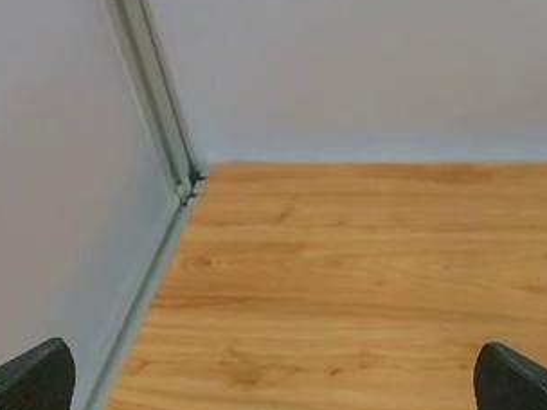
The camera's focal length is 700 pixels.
Prompt: Tell me how far into the scene point (454, 119) sits, measured from the camera. In cm, please.
Response: 69.9 cm

Prompt: Tell me how far into the scene point (448, 272) sits, measured from the camera. In cm, please.
Response: 59.3 cm

Prompt: Tell me how far into the scene point (252, 36) sits, measured from the camera. In cm, please.
Response: 69.1 cm

Prompt: Tell me how far into the scene point (328, 331) sits, measured from the camera. In cm, please.
Response: 56.7 cm

Prompt: Tell me how far into the scene point (74, 53) sits, measured from the camera. In cm, please.
Response: 62.1 cm

Prompt: Tell me how far into the scene point (256, 214) sits, measured from the camera. In cm, please.
Response: 69.9 cm

